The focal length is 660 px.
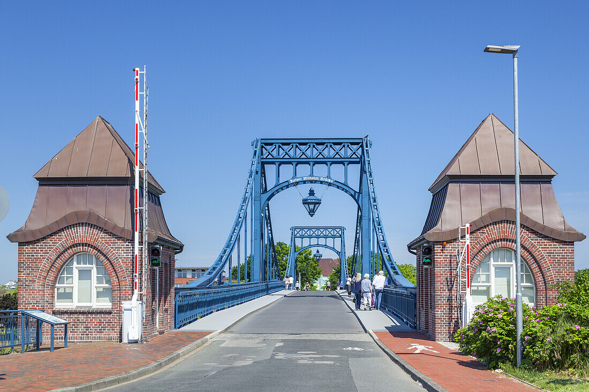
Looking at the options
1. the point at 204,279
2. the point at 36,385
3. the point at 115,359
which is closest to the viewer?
the point at 36,385

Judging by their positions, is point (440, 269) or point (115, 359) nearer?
point (115, 359)

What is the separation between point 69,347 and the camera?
1462 cm

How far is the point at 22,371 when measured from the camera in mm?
11000

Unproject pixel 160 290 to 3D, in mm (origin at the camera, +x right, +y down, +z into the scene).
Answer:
(-3528, 2488, 17328)

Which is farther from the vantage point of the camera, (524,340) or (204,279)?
(204,279)

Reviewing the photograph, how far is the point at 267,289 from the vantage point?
47.6 meters

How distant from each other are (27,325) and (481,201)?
10912 millimetres

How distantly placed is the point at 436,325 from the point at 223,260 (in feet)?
55.1

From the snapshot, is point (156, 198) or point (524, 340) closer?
point (524, 340)

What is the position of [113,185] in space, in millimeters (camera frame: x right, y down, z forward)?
(-4496, -266, 16328)

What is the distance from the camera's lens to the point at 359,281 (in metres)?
30.2

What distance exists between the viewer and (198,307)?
22266 millimetres

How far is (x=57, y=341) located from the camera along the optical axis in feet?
50.3

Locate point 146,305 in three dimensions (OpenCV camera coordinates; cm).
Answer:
(-352, 260, 1564)

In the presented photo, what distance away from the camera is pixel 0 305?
25141 mm

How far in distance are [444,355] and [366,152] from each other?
96.7ft

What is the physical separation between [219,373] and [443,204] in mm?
7702

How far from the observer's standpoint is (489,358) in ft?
38.4

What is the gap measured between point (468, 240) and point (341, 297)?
29.2 meters

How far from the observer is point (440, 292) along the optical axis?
50.6 feet

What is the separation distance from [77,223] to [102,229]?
611mm

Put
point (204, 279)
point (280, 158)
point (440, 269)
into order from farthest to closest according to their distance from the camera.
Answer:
point (280, 158) → point (204, 279) → point (440, 269)
